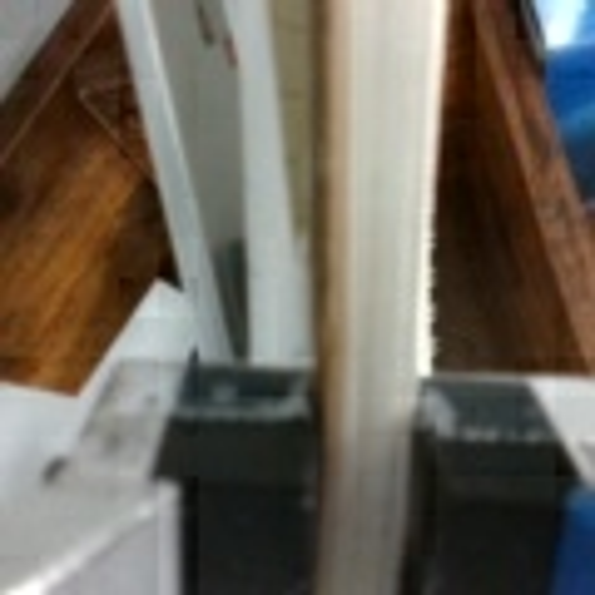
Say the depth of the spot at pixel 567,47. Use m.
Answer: 0.222 m, roughly.
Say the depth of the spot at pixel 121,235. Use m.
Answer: 0.330 m, roughly.
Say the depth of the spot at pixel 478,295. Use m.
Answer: 0.315 m, roughly.
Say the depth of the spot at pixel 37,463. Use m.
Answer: 0.408 m, roughly.
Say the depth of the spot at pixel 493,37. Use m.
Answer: 0.229 m, roughly.
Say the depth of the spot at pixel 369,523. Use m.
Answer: 0.068 m, roughly.
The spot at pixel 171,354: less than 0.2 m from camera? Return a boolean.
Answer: False
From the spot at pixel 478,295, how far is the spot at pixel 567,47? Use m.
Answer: It comes to 0.116 m.
